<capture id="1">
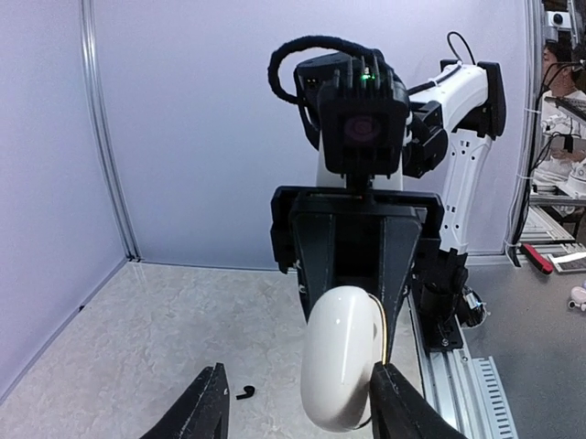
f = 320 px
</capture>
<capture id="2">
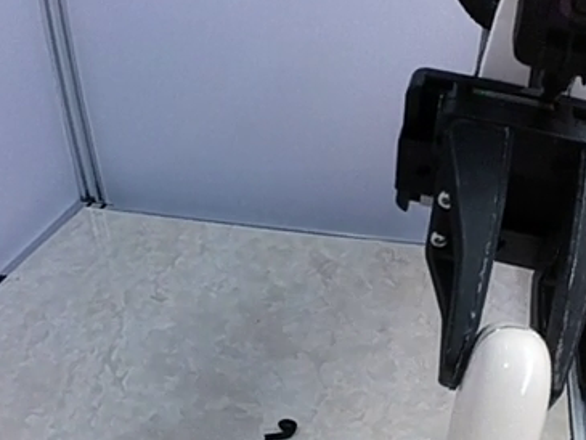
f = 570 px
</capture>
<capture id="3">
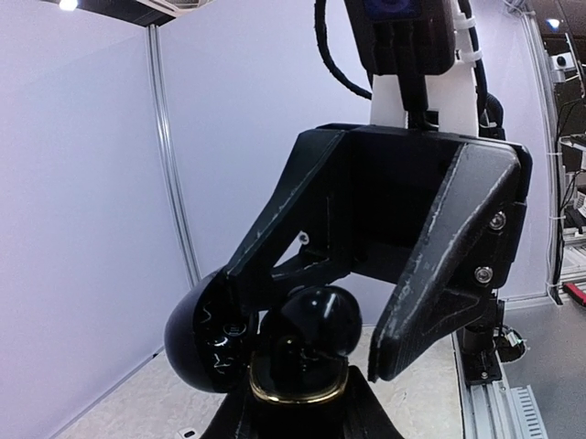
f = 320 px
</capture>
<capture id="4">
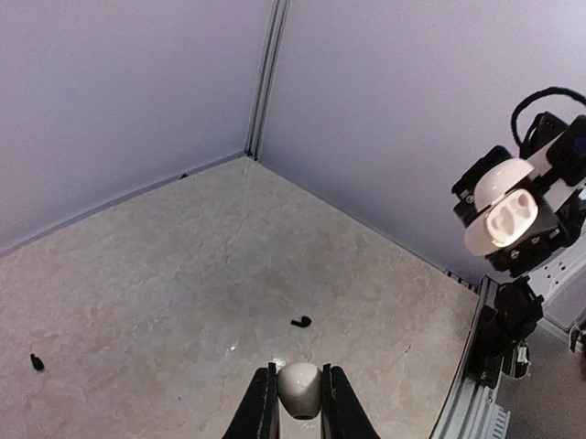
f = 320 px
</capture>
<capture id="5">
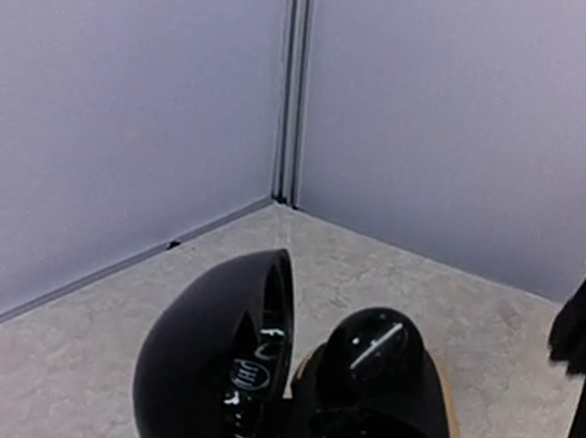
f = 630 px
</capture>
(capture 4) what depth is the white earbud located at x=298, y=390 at 0.084m
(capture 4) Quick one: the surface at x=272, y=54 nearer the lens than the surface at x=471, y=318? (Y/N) N
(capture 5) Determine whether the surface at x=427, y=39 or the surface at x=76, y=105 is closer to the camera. the surface at x=76, y=105
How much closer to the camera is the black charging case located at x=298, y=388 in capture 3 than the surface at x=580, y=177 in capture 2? 0.090m
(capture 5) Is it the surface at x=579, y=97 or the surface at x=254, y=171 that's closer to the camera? the surface at x=579, y=97
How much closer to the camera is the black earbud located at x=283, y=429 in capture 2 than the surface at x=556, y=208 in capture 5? 0.300m
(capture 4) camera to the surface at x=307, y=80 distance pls 0.775m
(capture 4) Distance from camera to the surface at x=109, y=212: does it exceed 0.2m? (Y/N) Y
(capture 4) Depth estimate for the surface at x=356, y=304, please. 0.541m
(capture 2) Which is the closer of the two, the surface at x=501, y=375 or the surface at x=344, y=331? the surface at x=501, y=375
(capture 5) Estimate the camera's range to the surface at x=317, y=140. 0.991m
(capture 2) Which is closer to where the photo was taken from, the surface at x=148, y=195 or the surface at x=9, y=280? the surface at x=9, y=280
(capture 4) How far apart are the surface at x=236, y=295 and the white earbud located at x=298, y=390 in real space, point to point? 0.437m
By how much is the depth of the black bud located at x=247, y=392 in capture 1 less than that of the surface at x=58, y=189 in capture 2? 0.438m
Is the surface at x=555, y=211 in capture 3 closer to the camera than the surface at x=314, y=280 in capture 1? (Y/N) N
